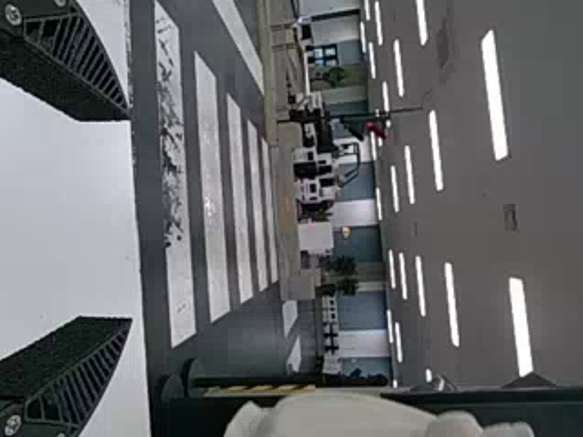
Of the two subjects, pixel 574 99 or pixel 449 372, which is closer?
pixel 574 99

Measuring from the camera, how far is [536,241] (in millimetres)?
3431

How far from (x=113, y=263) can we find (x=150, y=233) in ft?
5.773

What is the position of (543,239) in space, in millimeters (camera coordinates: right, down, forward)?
(2048, 170, 3316)

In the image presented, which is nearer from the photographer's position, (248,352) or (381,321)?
(248,352)

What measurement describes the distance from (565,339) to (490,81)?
248.5cm

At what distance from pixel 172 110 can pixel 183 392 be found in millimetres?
1838

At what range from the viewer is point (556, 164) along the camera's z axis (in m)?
3.039

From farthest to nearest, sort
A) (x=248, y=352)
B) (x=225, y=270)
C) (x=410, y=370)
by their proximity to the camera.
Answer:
(x=410, y=370) → (x=248, y=352) → (x=225, y=270)

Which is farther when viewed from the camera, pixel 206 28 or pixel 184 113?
pixel 206 28

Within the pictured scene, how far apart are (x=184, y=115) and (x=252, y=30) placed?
3729 millimetres

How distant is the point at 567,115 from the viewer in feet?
9.392

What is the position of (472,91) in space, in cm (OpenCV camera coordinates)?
(208.5, -146.7, 466.0)

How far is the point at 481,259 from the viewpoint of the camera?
4737 mm

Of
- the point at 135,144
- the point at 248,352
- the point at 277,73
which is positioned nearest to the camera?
the point at 135,144

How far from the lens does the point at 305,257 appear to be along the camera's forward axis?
9.585 m

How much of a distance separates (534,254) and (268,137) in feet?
13.892

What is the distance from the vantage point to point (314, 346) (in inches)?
473.16

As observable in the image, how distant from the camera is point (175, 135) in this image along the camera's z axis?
105.93 inches

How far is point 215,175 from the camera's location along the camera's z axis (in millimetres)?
3547

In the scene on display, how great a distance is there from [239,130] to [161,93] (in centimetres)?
212.7

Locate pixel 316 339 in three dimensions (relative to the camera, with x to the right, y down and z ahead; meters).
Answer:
(0.767, 3.894, 12.788)

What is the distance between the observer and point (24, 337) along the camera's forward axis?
15.03 inches
